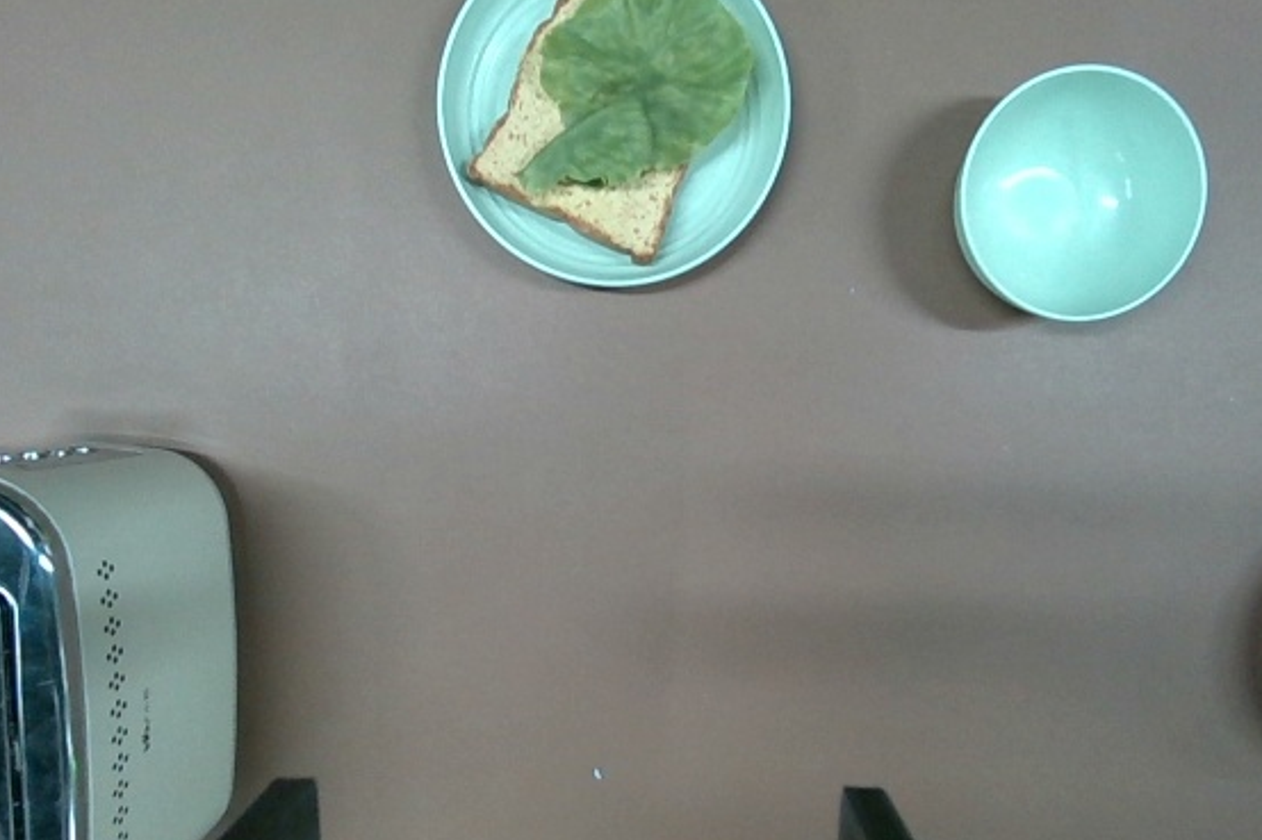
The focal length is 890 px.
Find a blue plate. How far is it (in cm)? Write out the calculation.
Pixel: (727, 185)
Edge pixels: (438, 116), (789, 116)
Span in the image = 789 - 438 = 351 px
Actual span ≈ 19.8 cm
Distance from the camera = focal length × actual span / span in the image = 890 × 19.8 / 351 = 50.2 cm
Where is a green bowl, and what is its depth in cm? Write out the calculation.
Pixel: (1080, 183)
Edge pixels: (974, 139), (1192, 248)
Span in the image = √((1192 - 974)² + (248 - 139)²) = 244 px
Actual span ≈ 13.2 cm
Distance from the camera = focal length × actual span / span in the image = 890 × 13.2 / 244 = 48.1 cm
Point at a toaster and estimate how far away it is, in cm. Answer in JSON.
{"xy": [69, 709], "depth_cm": 37.9}
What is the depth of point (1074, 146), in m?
0.500
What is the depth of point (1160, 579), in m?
0.550
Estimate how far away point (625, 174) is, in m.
0.485
